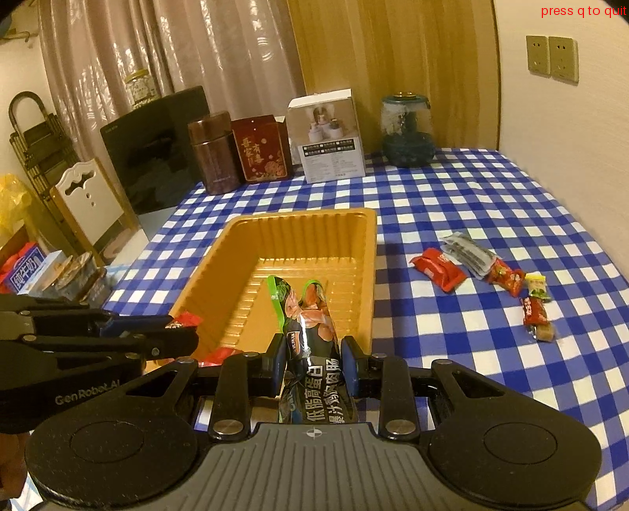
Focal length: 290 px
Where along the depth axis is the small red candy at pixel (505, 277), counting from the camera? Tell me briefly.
Depth: 281 mm.
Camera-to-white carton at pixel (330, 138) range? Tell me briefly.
Close to 536 mm.
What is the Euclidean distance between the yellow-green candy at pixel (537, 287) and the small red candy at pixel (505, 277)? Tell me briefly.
It's about 45 mm.
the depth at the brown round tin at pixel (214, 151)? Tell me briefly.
Close to 593 mm.
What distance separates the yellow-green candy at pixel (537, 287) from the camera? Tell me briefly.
Depth: 265 mm.
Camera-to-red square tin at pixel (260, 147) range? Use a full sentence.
The red square tin at pixel (260, 147) sits about 597 mm away.
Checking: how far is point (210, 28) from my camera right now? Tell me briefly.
About 1049 mm from the camera.
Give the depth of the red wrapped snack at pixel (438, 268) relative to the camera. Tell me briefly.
Close to 315 mm.
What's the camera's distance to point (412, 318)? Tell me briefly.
292 mm from the camera.
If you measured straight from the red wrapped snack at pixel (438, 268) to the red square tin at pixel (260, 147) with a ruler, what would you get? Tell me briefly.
About 464 mm.
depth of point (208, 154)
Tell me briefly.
It's roughly 595 mm from the lens.
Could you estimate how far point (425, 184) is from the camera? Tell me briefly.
It's 514 mm away.
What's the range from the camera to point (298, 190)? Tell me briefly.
584 mm or so.
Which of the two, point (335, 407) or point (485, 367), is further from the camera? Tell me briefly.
Point (485, 367) is further away.
